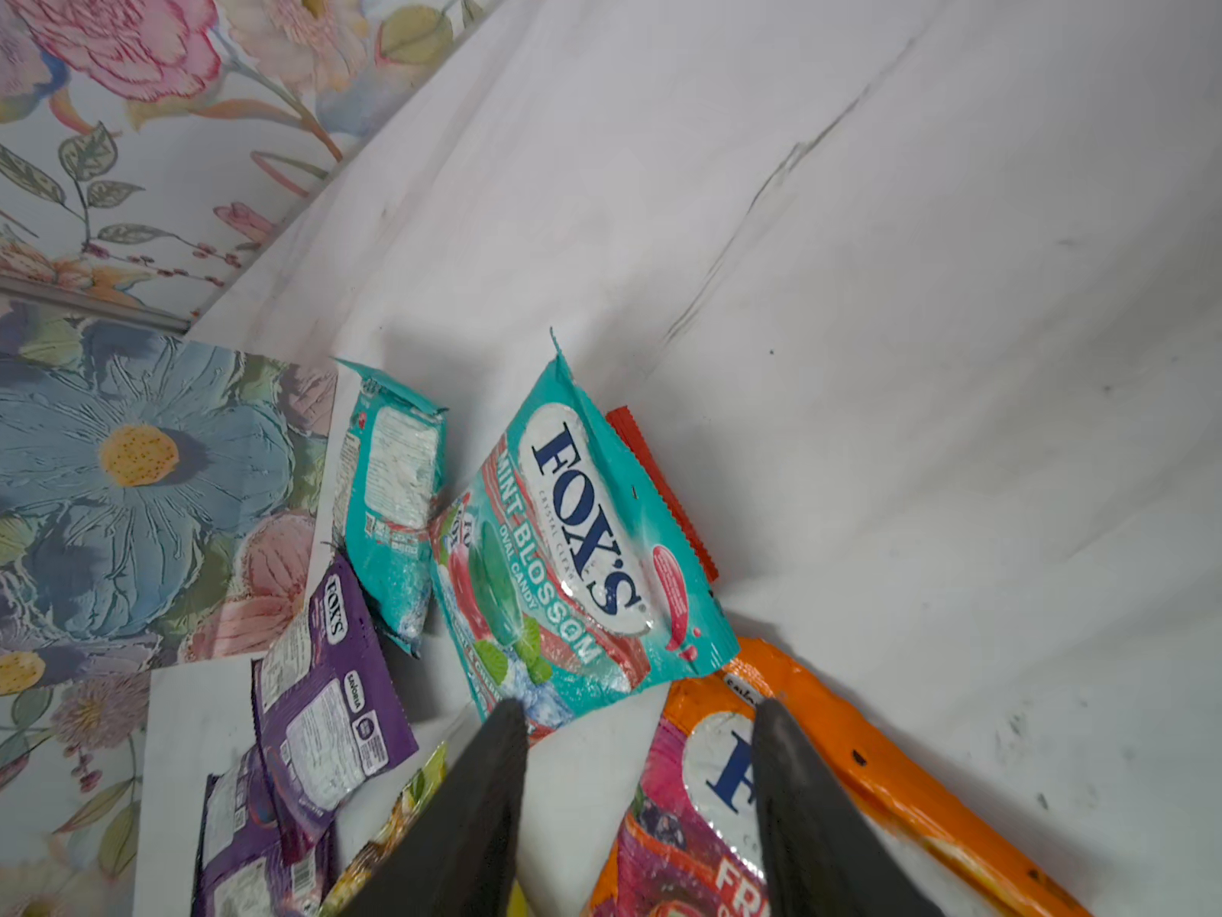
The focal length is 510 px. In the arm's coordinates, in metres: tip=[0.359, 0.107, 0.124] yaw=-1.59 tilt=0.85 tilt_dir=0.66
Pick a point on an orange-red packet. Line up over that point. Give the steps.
Orange-red packet: at (685, 867)
Spot straight below the gripper: (813, 621)
Offset right in the image ≈ -0.041 m
Offset up in the image ≈ -0.079 m
Image right, in the arm's axes = (cos(yaw), sin(yaw)) = (cos(-1.59), sin(-1.59)) = (-0.019, -1.000)
Image up, in the arm's axes = (-sin(yaw), cos(yaw)) = (1.000, -0.019)
Move = offset right × image right + offset up × image up = -0.041 × (-0.019, -1.000) + (-0.079) × (1.000, -0.019) = (-0.078, 0.043) m
Target = tip + move = (0.359, 0.107) + (-0.078, 0.043) = (0.281, 0.150) m
Length of the move = √((-0.078)² + 0.043²) = 0.089 m
Lined up before moving (within 0.02 m)? 0.089 ≥ 0.02, so no
